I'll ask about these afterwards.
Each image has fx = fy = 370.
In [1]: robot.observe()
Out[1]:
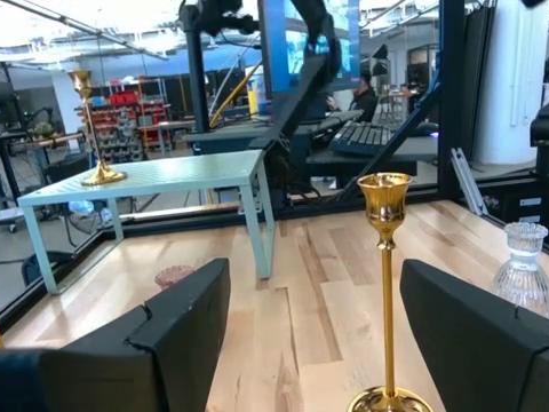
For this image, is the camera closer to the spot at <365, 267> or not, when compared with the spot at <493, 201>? yes
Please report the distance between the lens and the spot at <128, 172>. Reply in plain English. Looks like 629 millimeters.
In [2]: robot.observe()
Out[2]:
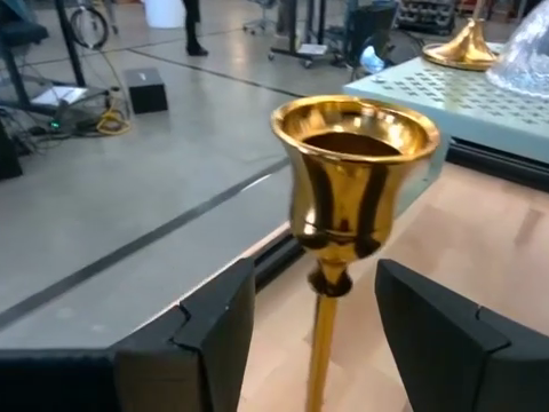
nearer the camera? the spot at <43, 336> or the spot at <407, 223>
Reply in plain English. The spot at <407, 223>, it seems.
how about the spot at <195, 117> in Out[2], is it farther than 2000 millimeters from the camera yes
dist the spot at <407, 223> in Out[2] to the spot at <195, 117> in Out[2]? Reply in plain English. Somewhere around 2745 millimeters.
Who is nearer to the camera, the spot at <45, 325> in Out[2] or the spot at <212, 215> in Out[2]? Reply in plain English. the spot at <45, 325> in Out[2]
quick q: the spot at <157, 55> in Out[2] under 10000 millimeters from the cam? yes
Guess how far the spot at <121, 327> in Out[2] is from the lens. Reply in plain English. That's 1307 millimeters.
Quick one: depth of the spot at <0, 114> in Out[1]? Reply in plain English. 3298 millimeters or so.
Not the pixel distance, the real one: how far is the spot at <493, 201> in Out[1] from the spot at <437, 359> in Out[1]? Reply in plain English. Roughly 856 millimeters.
